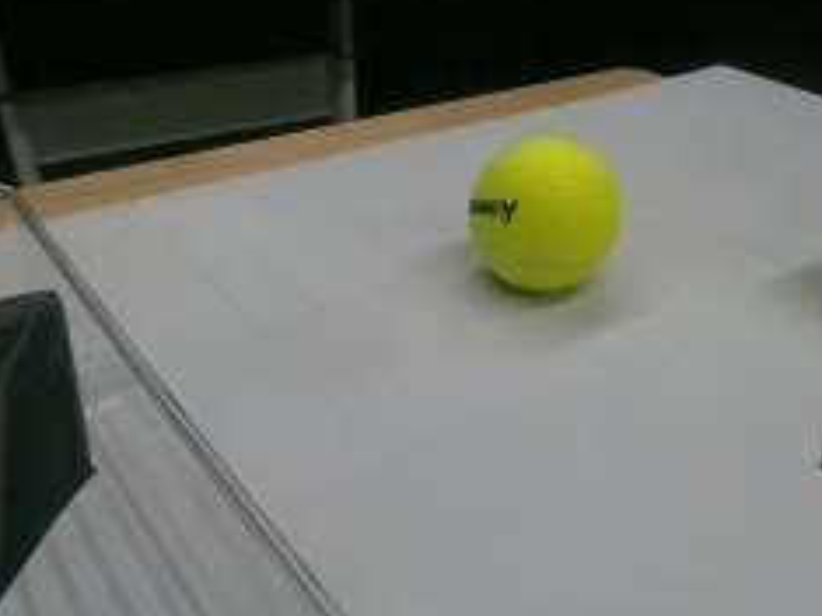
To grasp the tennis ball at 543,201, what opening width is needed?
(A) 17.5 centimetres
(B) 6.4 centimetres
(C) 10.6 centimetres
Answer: (B) 6.4 centimetres
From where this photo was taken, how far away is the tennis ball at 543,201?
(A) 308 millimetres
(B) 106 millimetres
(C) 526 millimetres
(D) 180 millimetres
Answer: (A) 308 millimetres
